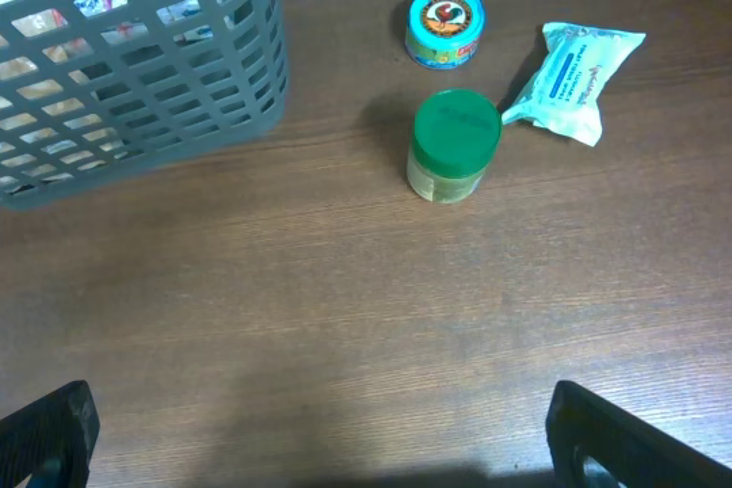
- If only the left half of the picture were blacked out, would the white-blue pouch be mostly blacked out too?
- No.
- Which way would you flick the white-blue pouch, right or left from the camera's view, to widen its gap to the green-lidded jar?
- Right.
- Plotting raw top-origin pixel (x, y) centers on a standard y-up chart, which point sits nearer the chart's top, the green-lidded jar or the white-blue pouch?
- The green-lidded jar.
